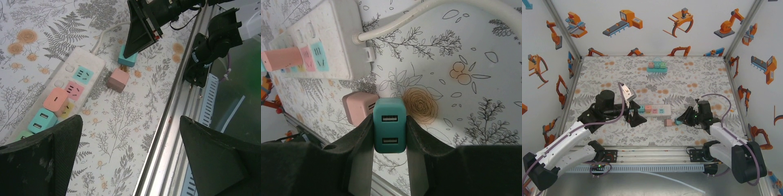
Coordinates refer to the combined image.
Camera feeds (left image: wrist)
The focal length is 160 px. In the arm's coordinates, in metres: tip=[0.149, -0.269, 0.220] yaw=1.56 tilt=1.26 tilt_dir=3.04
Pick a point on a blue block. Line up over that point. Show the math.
Blue block: at (42, 120)
Going straight down, the gripper lands at: (104, 143)
Offset right in the image ≈ -0.107 m
Offset up in the image ≈ 0.023 m
Image right, in the arm's axes = (cos(yaw), sin(yaw)) = (cos(1.56), sin(1.56)) = (0.011, 1.000)
Image up, in the arm's axes = (-sin(yaw), cos(yaw)) = (-1.000, 0.011)
Move = offset right × image right + offset up × image up = -0.107 × (0.011, 1.000) + 0.023 × (-1.000, 0.011) = (-0.024, -0.107) m
New position = tip + move = (0.149, -0.269) + (-0.024, -0.107) = (0.125, -0.376) m
Distance to move = √((-0.024)² + (-0.107)²) = 0.110 m
Lined up already (within 0.02 m)? 0.110 ≥ 0.02, so no
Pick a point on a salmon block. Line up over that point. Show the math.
Salmon block: at (55, 98)
Going straight down, the gripper lands at: (104, 143)
Offset right in the image ≈ -0.097 m
Offset up in the image ≈ 0.063 m
Image right, in the arm's axes = (cos(yaw), sin(yaw)) = (cos(1.56), sin(1.56)) = (0.011, 1.000)
Image up, in the arm's axes = (-sin(yaw), cos(yaw)) = (-1.000, 0.011)
Move = offset right × image right + offset up × image up = -0.097 × (0.011, 1.000) + 0.063 × (-1.000, 0.011) = (-0.064, -0.096) m
New position = tip + move = (0.149, -0.269) + (-0.064, -0.096) = (0.085, -0.365) m
Distance to move = √((-0.064)² + (-0.096)²) = 0.115 m
Lined up already (within 0.02 m)? 0.115 ≥ 0.02, so no
